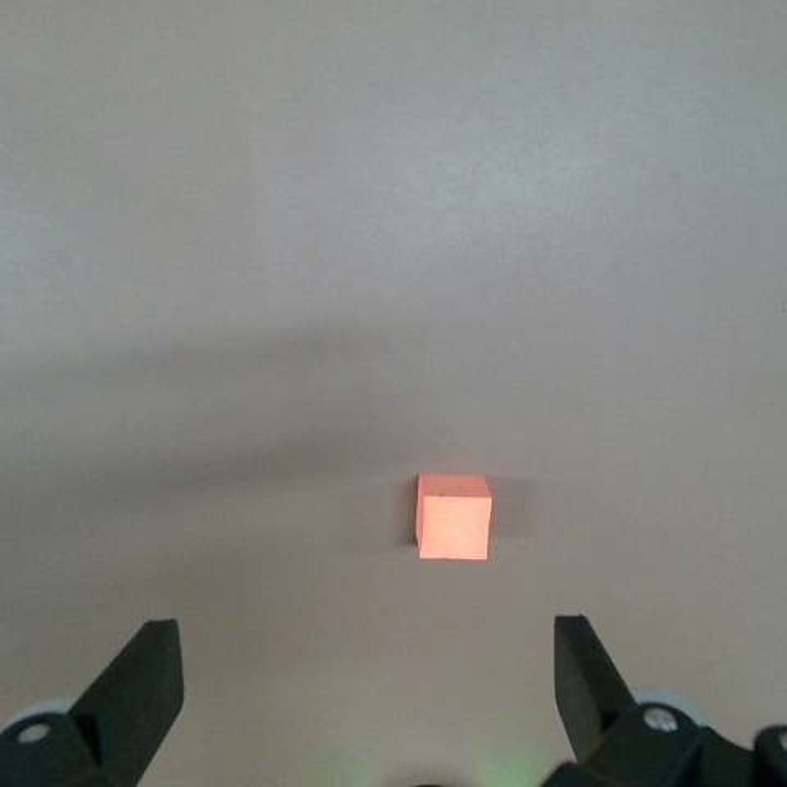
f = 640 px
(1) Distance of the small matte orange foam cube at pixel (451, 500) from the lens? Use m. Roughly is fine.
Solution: about 0.55 meters
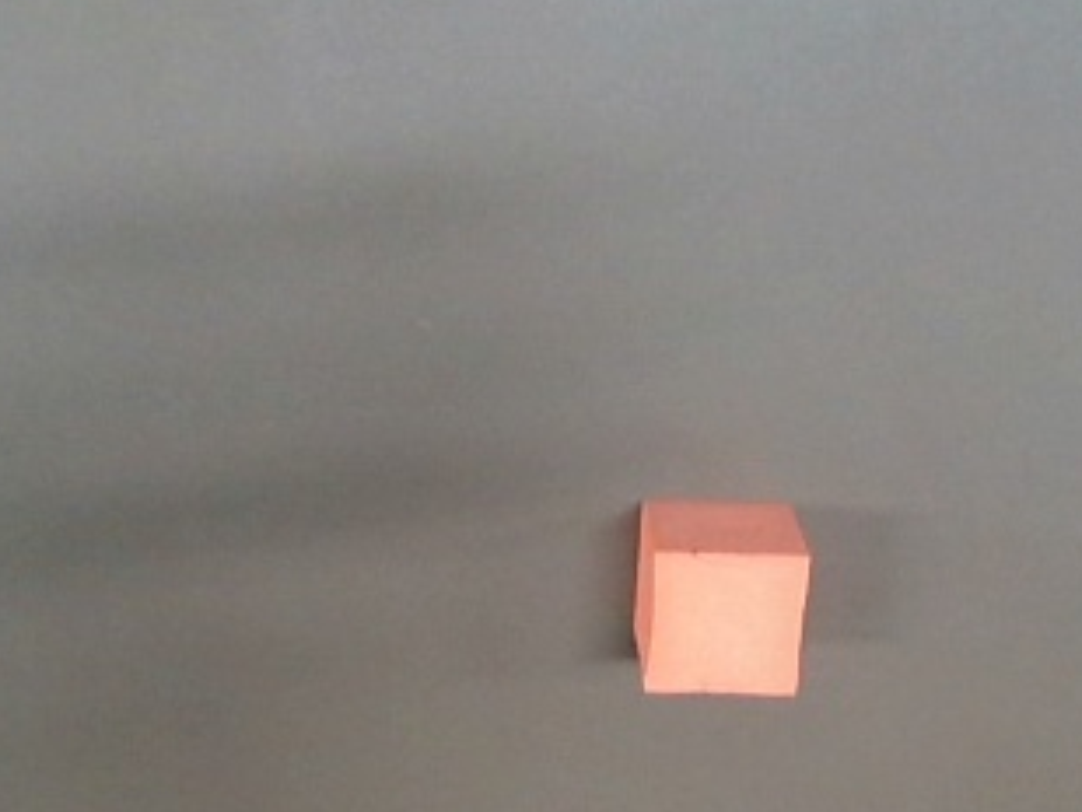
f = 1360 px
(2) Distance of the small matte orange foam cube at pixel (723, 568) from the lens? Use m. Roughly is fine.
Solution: about 0.52 meters
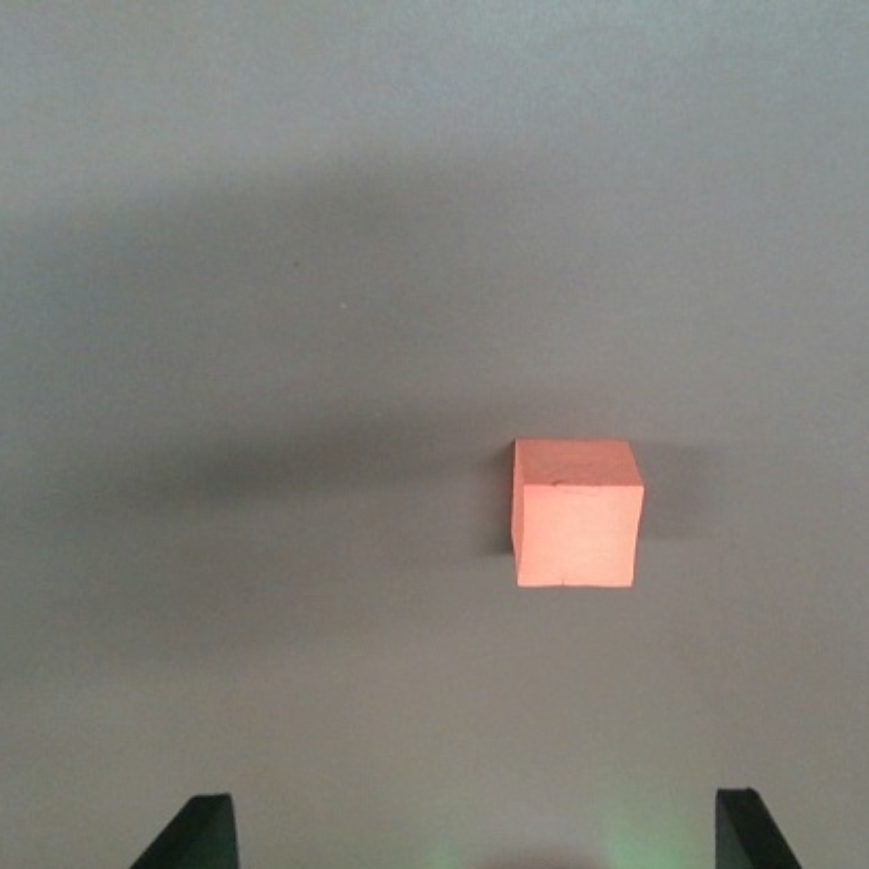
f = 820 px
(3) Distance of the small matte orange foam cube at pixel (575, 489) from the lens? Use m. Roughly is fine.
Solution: about 0.40 meters
